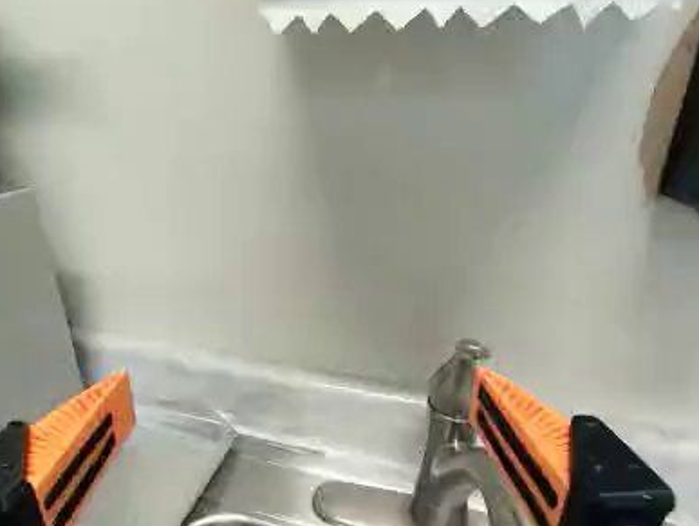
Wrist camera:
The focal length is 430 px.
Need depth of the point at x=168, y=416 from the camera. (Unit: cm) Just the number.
55.5
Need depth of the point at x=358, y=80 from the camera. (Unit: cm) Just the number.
42.5
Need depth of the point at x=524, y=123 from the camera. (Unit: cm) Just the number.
41.5
